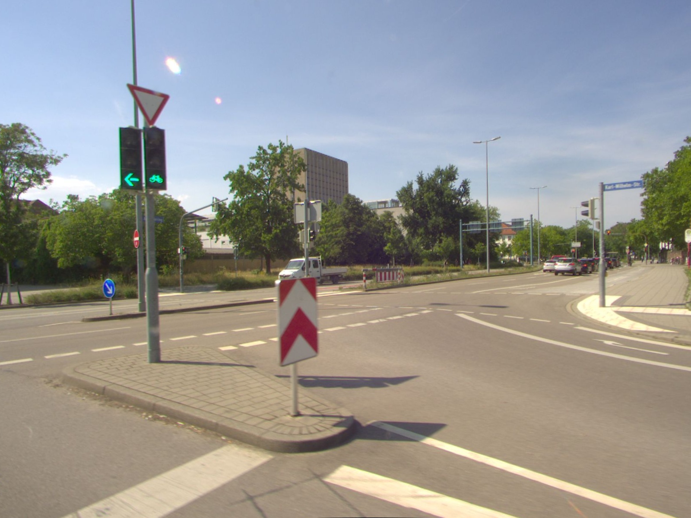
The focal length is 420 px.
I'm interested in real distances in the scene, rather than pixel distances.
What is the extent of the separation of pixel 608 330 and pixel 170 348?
9.22 meters

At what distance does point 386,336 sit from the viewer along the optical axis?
8.65 meters

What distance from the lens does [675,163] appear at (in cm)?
5447

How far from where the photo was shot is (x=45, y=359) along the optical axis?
7.14m

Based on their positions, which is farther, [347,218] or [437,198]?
[437,198]

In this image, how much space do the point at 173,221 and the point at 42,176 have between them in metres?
24.6

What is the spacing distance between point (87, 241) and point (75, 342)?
26.6 meters

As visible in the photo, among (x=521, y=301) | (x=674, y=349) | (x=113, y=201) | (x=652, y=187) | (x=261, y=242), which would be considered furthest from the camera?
(x=652, y=187)

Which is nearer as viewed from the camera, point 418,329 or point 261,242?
point 418,329

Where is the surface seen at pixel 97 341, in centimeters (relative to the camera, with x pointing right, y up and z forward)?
(-507, -163, 898)

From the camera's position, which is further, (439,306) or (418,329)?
(439,306)

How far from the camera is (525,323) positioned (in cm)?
1016

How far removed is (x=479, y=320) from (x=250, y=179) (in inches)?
1561

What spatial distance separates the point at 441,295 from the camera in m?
17.8

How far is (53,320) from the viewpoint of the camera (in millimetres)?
14384

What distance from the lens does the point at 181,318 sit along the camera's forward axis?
43.3 feet

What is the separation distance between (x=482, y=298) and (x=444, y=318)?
5391mm

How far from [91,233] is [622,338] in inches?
1319

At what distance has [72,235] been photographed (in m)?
32.5

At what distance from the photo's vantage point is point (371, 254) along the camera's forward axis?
72650mm

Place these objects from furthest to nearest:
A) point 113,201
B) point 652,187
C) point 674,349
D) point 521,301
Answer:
point 652,187 → point 113,201 → point 521,301 → point 674,349

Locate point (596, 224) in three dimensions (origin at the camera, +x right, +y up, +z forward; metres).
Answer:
(7.29, 0.96, 11.94)

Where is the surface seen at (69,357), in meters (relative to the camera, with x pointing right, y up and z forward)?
(-4.55, -1.57, 7.25)
